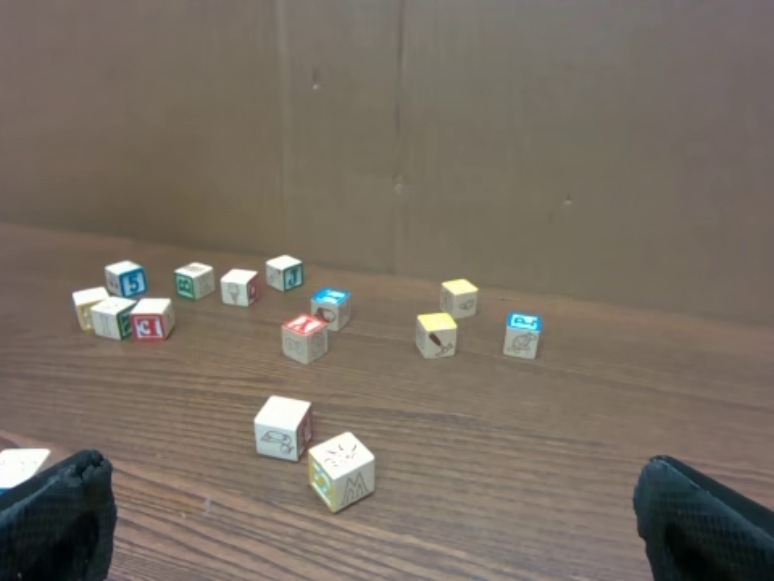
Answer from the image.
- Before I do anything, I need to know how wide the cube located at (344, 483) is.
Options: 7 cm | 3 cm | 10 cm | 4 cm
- 4 cm
